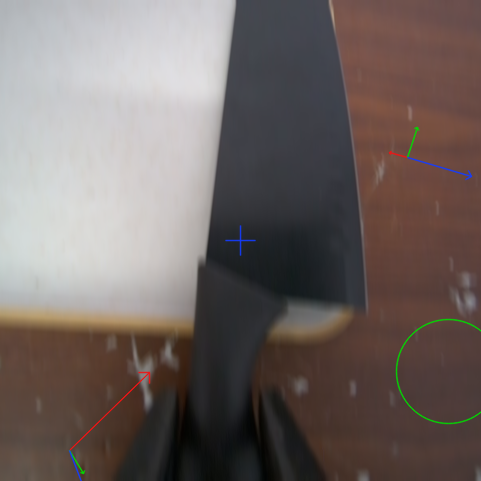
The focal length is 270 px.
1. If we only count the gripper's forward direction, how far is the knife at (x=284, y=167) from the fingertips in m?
Approx. 0.07 m.
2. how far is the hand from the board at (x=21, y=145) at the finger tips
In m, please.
Close to 0.13 m.
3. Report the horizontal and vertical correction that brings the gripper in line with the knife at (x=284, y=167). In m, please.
Move 0.04 m right and 0.06 m up.
